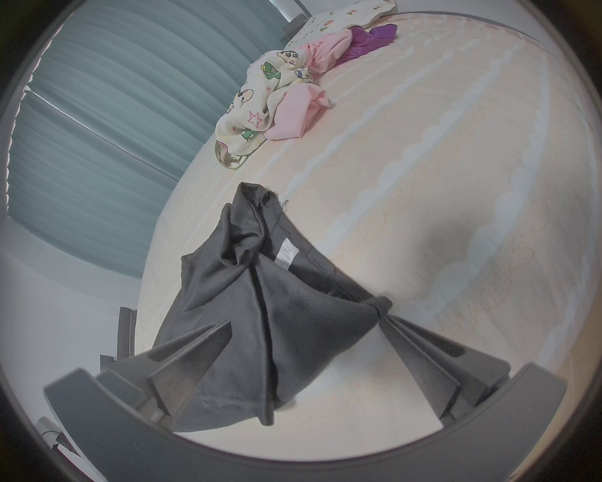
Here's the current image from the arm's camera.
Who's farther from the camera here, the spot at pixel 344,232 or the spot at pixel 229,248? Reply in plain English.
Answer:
That would be the spot at pixel 229,248.
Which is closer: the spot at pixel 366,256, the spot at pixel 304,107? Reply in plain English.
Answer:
The spot at pixel 366,256, it seems.
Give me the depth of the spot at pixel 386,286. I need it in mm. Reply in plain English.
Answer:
Estimated at 83 mm.
